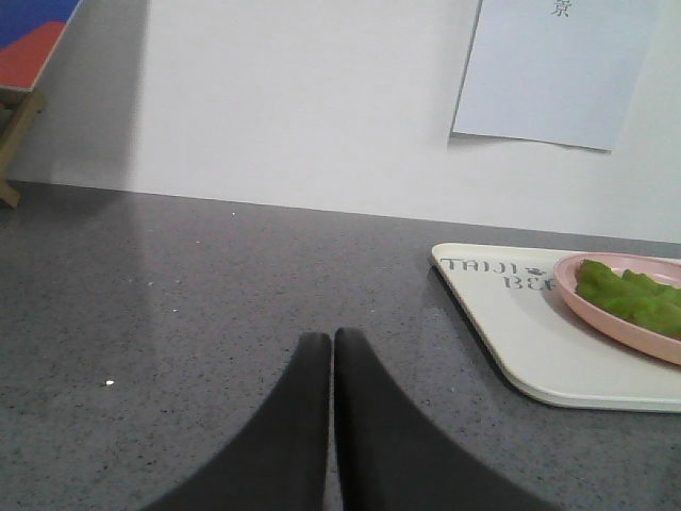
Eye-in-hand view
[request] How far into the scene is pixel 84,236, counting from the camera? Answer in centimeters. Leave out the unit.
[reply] 52.0
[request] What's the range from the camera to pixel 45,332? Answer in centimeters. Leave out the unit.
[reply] 34.6
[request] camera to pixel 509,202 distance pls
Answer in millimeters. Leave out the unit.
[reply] 694
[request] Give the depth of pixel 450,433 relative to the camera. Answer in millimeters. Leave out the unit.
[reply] 293
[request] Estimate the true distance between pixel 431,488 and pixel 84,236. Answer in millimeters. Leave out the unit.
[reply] 522
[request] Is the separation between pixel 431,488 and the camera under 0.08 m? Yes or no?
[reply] yes
